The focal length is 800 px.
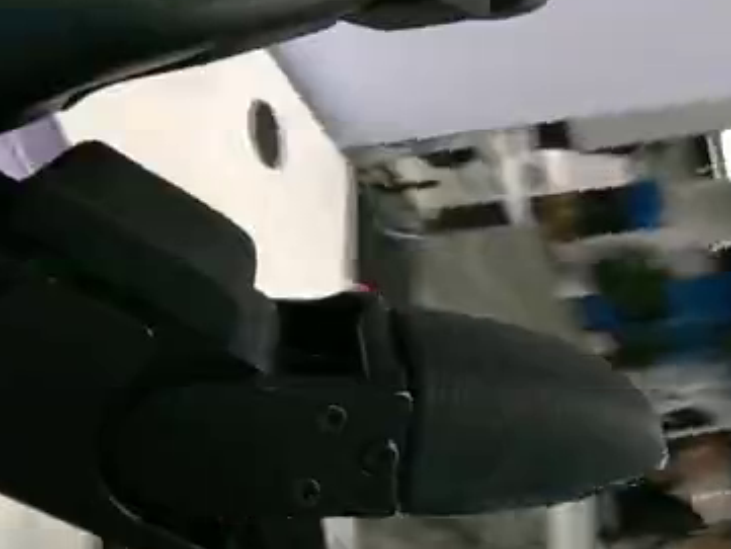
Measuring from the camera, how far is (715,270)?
13.677 ft

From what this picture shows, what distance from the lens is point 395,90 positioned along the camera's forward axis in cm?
79.2

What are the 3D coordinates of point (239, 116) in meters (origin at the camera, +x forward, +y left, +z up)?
(0.613, 0.097, 0.123)

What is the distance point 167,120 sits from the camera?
0.514 m

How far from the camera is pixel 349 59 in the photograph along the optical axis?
0.743 metres

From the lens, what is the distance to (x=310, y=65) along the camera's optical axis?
2.481 ft

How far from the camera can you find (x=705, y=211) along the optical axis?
4032 millimetres

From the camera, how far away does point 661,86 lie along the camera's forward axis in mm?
765

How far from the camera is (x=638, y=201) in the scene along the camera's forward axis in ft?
13.442

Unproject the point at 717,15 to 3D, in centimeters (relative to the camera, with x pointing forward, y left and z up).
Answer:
(65.9, -30.5, 22.4)

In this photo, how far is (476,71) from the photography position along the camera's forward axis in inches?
29.87
